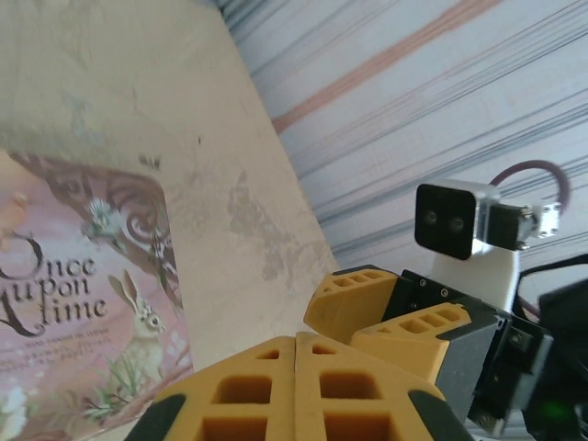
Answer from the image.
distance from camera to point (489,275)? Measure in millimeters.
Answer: 201
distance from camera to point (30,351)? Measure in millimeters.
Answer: 197
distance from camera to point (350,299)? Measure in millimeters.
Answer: 198
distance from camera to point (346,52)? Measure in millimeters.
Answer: 662
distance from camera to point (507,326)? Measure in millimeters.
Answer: 177
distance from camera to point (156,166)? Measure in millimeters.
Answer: 425
